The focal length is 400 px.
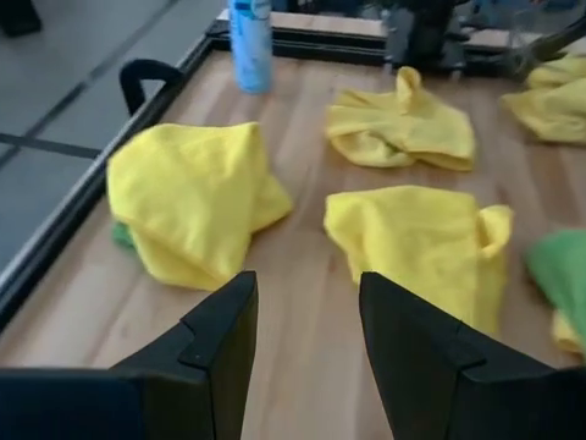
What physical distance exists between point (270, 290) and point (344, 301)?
2.82 inches

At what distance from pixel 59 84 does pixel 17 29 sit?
947mm

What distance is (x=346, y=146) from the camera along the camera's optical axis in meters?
0.507

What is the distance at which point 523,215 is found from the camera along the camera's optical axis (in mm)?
450

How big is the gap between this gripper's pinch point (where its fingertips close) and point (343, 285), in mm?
284

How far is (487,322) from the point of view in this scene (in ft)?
1.105

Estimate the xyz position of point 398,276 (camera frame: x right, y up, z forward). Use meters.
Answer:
(0.088, -0.048, 0.334)

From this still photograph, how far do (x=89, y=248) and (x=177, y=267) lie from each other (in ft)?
0.383

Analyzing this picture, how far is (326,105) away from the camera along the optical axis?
593mm

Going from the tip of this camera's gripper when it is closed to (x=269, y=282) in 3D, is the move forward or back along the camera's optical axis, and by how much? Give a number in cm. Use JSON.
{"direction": "forward", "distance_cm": 27.8}

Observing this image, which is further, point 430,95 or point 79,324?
point 430,95

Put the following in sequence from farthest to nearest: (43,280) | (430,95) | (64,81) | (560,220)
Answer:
1. (64,81)
2. (430,95)
3. (560,220)
4. (43,280)

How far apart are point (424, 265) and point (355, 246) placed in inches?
2.54

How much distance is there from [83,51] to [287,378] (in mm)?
2938

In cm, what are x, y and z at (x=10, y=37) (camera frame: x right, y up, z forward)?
(-204.7, 132.2, 276.4)

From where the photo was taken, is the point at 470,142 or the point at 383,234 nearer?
the point at 383,234

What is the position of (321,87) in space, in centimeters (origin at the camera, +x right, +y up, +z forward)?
(4.5, 20.9, 62.7)

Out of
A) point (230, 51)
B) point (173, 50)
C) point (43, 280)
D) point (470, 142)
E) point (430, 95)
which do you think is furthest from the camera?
point (173, 50)

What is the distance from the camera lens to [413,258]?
33.9cm

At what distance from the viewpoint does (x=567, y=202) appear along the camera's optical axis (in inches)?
18.31

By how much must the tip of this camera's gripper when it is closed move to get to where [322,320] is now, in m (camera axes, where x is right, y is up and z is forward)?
(0.021, -0.072, 0.251)

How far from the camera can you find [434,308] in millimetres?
84

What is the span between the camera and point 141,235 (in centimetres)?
36.4

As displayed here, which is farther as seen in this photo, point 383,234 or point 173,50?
point 173,50

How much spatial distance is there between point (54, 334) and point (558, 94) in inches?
24.74

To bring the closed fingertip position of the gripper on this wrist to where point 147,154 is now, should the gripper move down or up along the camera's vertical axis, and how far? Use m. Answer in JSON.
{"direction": "up", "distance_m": 0.085}

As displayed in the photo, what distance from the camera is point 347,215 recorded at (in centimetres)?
37.9
